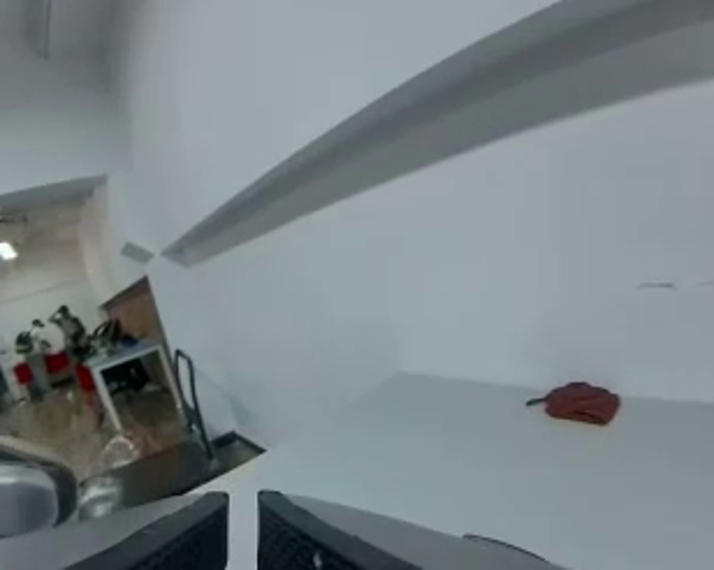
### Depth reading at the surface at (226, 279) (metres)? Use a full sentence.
From the viewpoint of this photo, the surface at (226, 279) is 1.569 meters away.

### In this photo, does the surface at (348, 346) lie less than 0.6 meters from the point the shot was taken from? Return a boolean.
False

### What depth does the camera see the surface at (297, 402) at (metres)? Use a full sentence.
The estimated depth of the surface at (297, 402) from the camera is 1.399 meters.

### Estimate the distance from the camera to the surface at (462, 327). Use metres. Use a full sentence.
The camera depth at the surface at (462, 327) is 0.846 meters.

